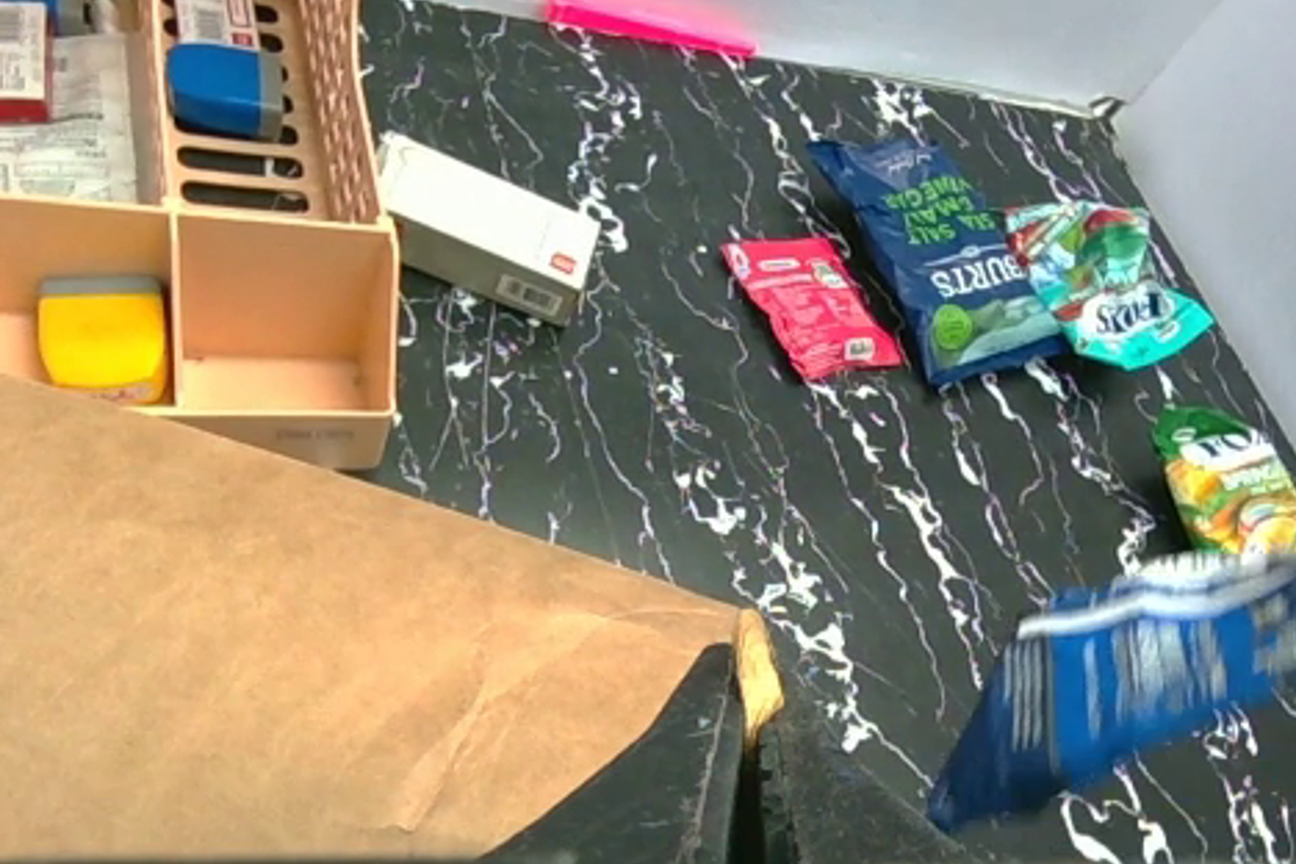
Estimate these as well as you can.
If a sideways scanning beam hits the teal snack packet at x=1081, y=253 after the small red packet at x=798, y=281, is it travelling toward the right or left?
=> Right
If every pixel's y is replaced by the image height minus y, which side of the teal snack packet at x=1081, y=253 does the small red packet at x=798, y=281 land on, left or right?
=> Left
